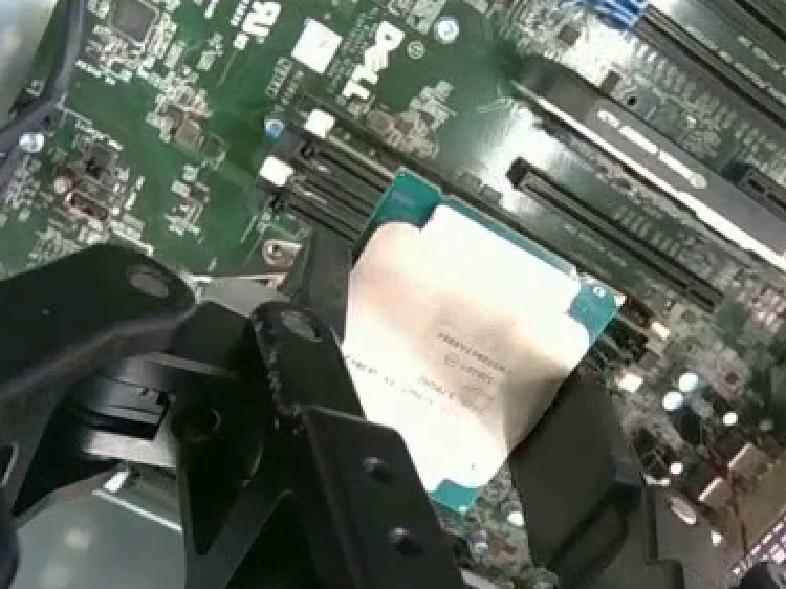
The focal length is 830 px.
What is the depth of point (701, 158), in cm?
28.9
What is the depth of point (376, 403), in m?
0.147
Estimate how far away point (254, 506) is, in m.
0.095
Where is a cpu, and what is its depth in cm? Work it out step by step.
Pixel: (470, 376)
Edge pixels: (349, 290), (546, 409)
Apparent size = sqrt((546 - 349)^2 + (409 - 290)^2) = 230 px
True size ≈ 4.1 cm
Depth = focal length * true size / apparent size = 830 * 4.1 / 230 = 14.8 cm
